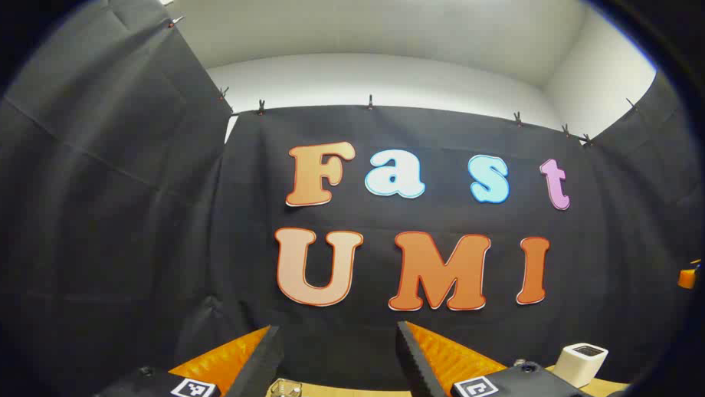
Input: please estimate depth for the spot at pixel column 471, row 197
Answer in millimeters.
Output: approx. 857 mm
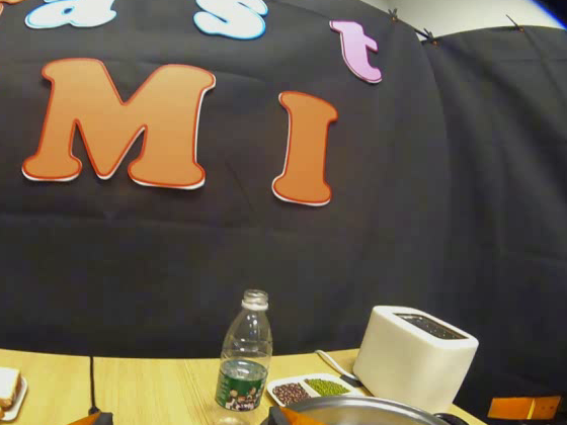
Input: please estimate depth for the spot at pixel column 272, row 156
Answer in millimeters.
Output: approx. 684 mm
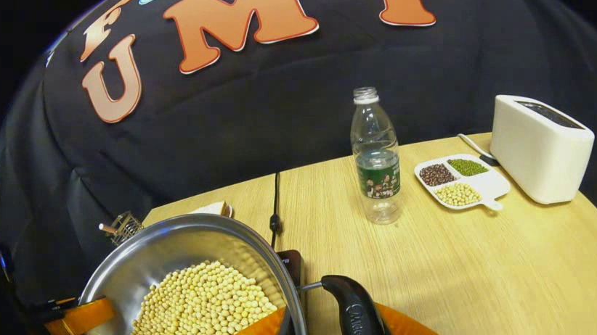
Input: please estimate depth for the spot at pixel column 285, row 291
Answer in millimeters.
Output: approx. 116 mm
